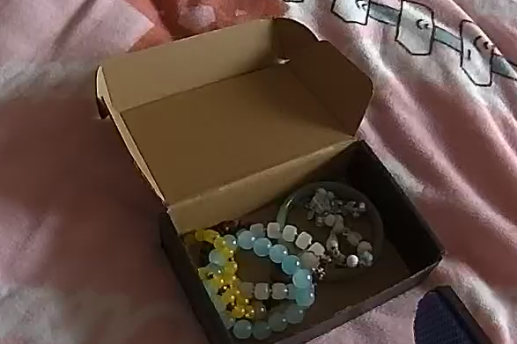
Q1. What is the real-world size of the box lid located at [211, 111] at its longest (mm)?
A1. 176 millimeters

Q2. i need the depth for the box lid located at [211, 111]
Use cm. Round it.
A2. 39 centimeters

